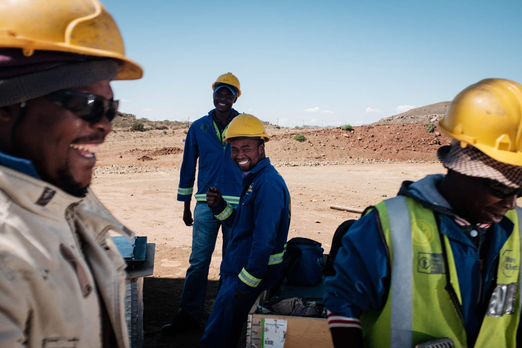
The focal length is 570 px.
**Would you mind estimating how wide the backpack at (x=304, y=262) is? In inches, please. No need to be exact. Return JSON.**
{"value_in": 13}

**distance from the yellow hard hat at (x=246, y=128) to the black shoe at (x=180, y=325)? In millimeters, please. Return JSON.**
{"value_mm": 1496}

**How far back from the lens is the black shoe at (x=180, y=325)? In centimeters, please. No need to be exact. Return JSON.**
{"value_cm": 397}

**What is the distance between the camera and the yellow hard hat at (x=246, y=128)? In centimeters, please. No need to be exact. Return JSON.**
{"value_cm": 353}

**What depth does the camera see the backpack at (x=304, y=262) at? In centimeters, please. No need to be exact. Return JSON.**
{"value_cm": 379}

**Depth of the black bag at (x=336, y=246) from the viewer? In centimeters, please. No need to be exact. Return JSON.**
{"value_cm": 357}

